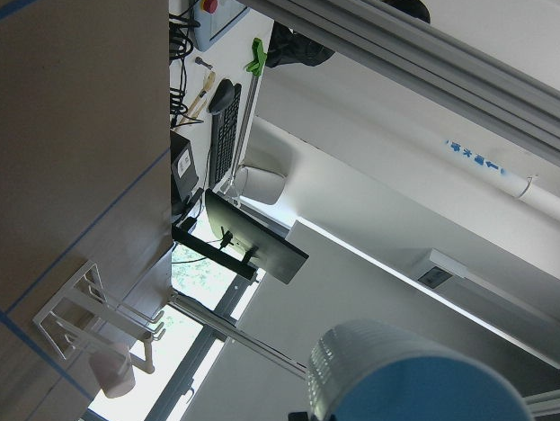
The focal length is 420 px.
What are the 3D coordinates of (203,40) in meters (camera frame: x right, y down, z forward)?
(-0.160, -0.355, 0.878)

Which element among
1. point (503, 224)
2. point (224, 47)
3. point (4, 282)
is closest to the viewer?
point (4, 282)

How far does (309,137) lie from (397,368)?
2281 millimetres

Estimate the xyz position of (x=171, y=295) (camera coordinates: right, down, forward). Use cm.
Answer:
(-37.3, 29.2, 143.6)

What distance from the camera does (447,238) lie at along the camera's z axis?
8.055 ft

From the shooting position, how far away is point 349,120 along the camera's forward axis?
2.538 metres

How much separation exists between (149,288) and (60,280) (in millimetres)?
502

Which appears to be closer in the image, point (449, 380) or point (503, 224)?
point (449, 380)

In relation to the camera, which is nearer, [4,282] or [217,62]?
[4,282]

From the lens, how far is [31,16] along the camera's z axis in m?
0.383

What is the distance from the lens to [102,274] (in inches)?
32.63

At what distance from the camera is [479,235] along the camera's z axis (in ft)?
7.602

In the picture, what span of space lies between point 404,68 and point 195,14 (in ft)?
1.669

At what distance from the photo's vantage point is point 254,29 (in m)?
1.180

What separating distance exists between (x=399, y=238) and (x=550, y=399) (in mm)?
1847

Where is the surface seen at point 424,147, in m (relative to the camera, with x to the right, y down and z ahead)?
(0.855, -0.374, 2.468)

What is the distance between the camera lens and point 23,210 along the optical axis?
513mm

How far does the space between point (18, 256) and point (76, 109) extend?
0.211m

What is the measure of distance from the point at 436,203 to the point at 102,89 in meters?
2.142

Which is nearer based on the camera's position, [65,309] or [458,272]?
[65,309]

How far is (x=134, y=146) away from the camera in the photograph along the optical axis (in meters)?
0.684

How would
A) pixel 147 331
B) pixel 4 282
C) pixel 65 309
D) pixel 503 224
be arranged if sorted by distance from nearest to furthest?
1. pixel 4 282
2. pixel 147 331
3. pixel 65 309
4. pixel 503 224

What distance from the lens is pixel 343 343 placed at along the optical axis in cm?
19.3
